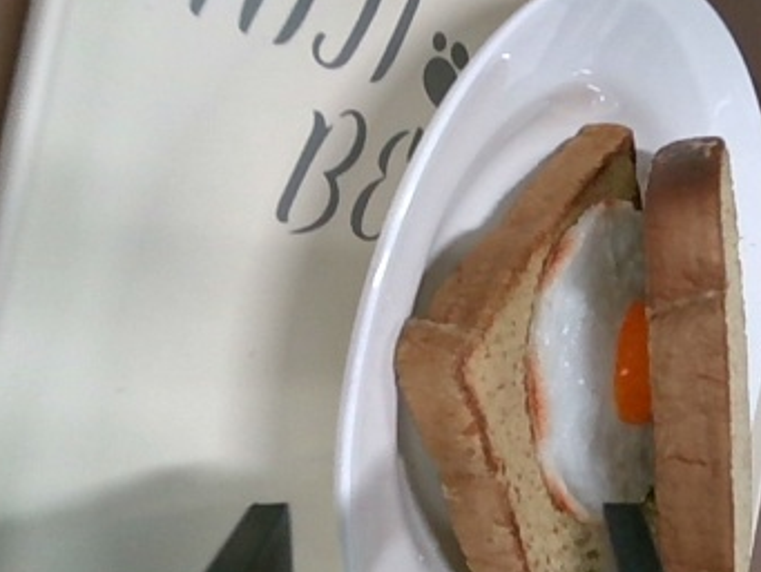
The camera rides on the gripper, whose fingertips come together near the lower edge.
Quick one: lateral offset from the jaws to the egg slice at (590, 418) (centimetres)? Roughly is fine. Right by 3 centimetres.
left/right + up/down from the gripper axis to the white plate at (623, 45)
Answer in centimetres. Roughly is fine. Right by 5 centimetres and up by 11 centimetres.
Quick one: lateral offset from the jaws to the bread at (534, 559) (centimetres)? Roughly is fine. Right by 2 centimetres.
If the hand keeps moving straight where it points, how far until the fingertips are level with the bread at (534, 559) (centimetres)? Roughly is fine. About 6 centimetres.
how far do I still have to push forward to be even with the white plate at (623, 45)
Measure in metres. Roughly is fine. About 0.11 metres.
